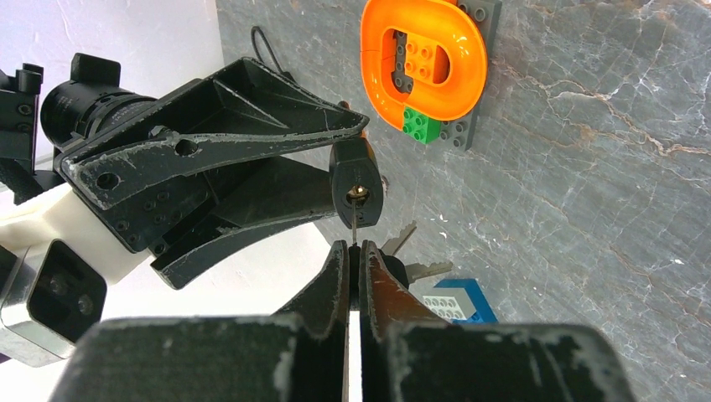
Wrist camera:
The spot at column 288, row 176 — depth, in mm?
I'd estimate 221 mm.

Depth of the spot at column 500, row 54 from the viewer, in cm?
Around 27.7 cm.

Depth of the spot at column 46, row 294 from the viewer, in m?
About 0.147 m from the camera.

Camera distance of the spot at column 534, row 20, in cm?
Roughly 24.5 cm.

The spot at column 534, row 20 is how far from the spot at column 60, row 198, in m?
~0.293 m

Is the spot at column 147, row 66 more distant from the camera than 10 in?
Yes

